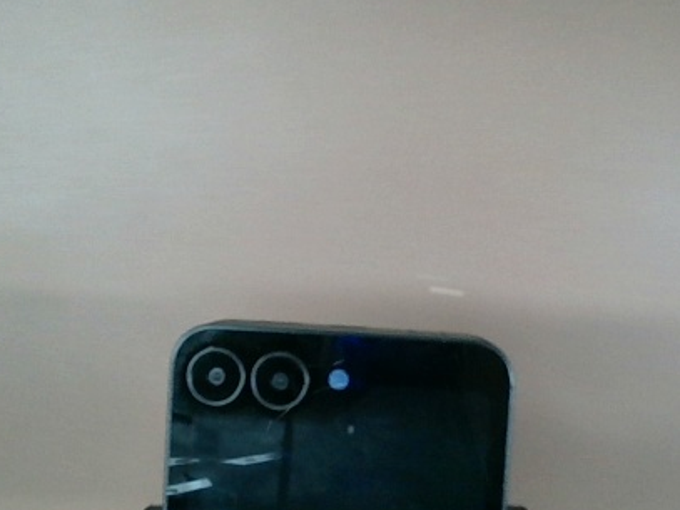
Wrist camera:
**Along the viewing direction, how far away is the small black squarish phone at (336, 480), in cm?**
Approximately 14.2cm.

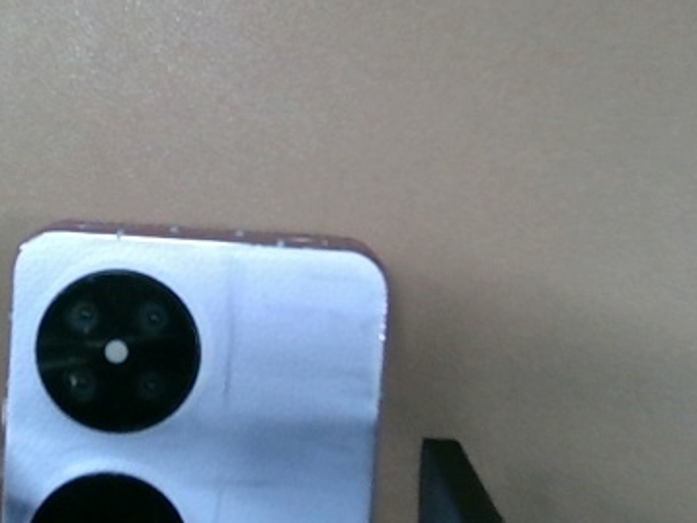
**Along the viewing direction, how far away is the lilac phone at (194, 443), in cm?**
Approximately 13.9cm.

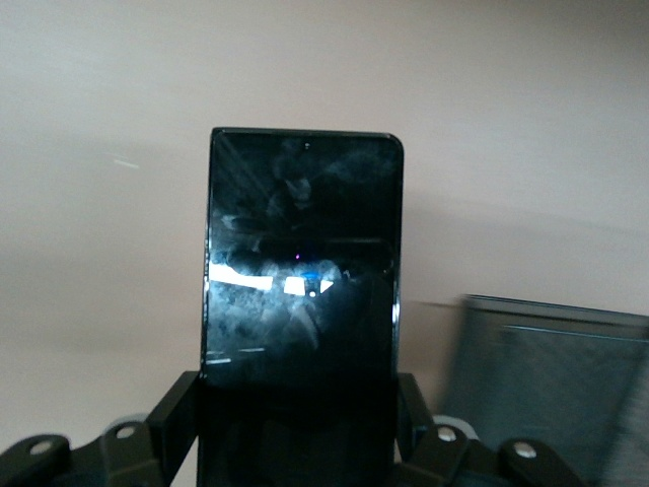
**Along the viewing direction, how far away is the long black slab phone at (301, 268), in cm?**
Approximately 15.5cm.

